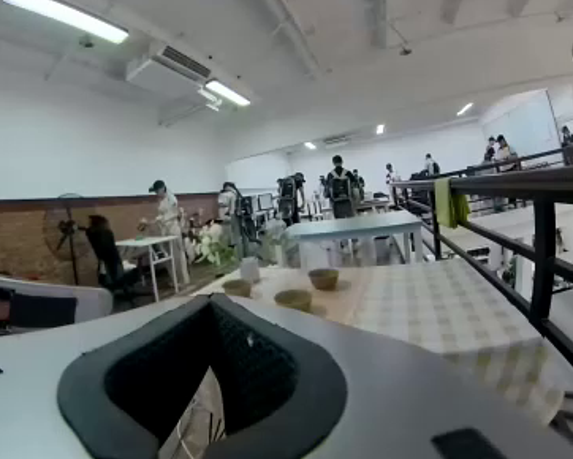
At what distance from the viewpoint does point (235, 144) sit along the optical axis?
4921 millimetres

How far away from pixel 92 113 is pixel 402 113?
5057 millimetres

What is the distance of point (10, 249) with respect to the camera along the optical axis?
1527mm

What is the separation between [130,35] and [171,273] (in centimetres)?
302.5

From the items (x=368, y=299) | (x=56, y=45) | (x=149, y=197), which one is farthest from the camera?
(x=149, y=197)

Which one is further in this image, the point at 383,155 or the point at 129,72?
the point at 383,155

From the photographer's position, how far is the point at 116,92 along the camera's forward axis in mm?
2600

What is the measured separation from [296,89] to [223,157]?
2142 millimetres

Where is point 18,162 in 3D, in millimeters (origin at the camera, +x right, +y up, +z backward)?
(-2961, 634, -1513)

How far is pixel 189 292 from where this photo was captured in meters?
2.888

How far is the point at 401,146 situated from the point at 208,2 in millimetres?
4265

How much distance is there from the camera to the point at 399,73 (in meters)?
3.706

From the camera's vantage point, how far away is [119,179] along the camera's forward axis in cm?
282.1

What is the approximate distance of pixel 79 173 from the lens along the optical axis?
2255 mm

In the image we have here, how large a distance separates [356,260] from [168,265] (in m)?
2.598

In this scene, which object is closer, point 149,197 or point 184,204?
point 149,197

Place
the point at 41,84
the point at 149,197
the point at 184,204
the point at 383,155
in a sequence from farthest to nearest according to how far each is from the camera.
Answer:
the point at 383,155 → the point at 184,204 → the point at 149,197 → the point at 41,84

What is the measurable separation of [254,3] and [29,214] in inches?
147.63

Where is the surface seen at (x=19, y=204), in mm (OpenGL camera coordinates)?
(-2917, 124, -1600)

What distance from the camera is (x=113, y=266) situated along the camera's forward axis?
2.095 m

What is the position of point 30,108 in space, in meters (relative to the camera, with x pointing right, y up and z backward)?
(-2.984, 1.368, -1.529)

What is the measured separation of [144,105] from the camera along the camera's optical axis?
3.166 m

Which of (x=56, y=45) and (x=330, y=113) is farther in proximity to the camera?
(x=330, y=113)
